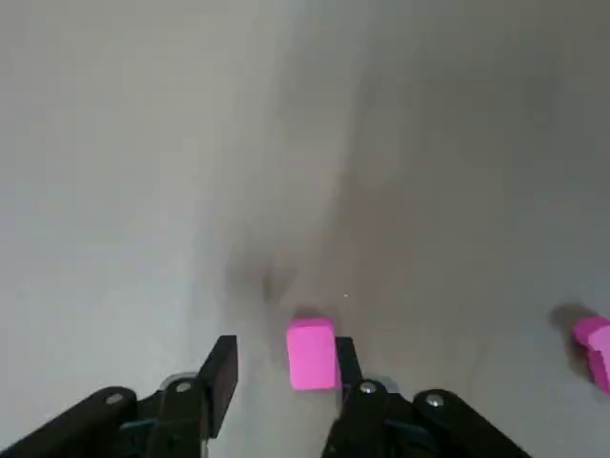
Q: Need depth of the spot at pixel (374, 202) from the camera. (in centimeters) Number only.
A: 18.4
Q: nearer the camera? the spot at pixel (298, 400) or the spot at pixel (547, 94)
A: spot at pixel (547, 94)
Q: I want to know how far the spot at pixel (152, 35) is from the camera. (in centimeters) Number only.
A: 18.0
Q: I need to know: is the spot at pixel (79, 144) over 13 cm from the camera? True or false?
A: true
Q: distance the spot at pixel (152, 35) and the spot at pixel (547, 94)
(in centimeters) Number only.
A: 19.2
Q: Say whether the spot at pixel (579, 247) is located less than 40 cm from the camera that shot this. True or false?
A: true
